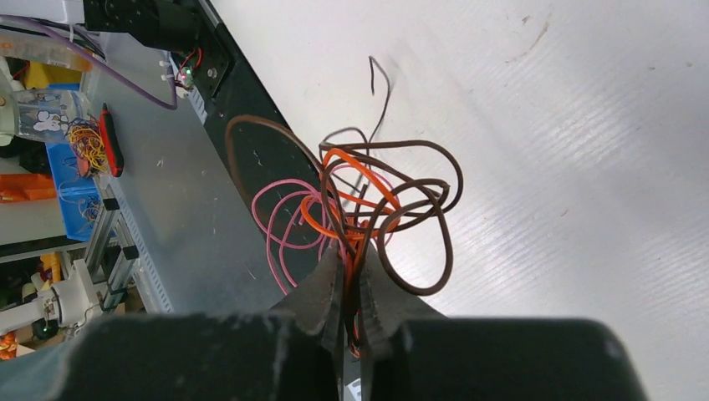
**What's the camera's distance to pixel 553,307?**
Approx. 27.1cm.

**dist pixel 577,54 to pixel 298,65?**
Approx. 27.0cm.

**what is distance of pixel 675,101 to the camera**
Approx. 21.6cm.

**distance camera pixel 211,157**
Approx. 52.9cm.

